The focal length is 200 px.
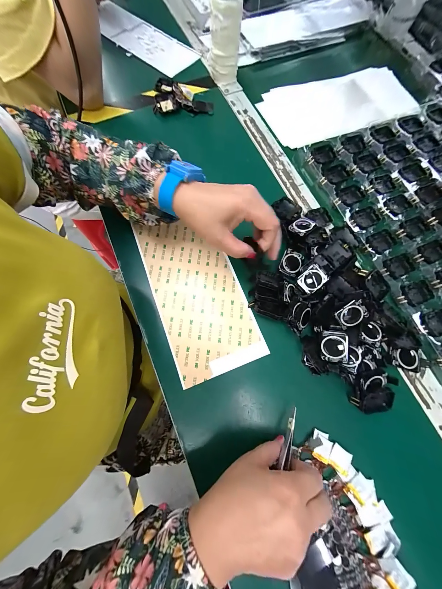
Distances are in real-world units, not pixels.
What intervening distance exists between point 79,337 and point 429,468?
16.79 inches

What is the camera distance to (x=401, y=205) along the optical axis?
335 millimetres

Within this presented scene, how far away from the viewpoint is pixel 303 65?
1.584 ft

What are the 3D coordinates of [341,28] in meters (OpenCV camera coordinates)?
(0.274, -0.603, 0.458)

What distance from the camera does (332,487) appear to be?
23.5 centimetres

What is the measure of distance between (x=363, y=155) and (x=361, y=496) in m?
0.499

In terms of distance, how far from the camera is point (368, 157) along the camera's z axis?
1.177 feet

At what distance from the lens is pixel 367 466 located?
0.246 meters

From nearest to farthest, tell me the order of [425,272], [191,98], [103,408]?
1. [103,408]
2. [425,272]
3. [191,98]

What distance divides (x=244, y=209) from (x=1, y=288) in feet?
0.673

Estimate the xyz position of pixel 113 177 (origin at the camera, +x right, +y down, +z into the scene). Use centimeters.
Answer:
(-12.2, -13.4, 23.0)

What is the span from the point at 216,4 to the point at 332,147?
289mm

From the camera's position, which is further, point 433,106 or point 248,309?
point 433,106

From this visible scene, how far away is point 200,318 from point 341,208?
29.4 centimetres

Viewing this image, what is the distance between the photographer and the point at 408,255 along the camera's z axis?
12.25 inches

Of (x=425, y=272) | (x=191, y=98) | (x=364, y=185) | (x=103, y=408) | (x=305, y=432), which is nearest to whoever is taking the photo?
(x=103, y=408)

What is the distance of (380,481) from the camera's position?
24.1 cm

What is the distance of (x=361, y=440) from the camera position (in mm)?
254

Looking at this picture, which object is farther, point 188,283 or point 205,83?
point 205,83

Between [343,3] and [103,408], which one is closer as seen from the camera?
[103,408]

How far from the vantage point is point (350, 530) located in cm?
22.5

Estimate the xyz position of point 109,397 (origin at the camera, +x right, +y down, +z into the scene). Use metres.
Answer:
(-0.102, 0.095, 0.185)

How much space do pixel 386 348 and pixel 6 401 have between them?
0.396m
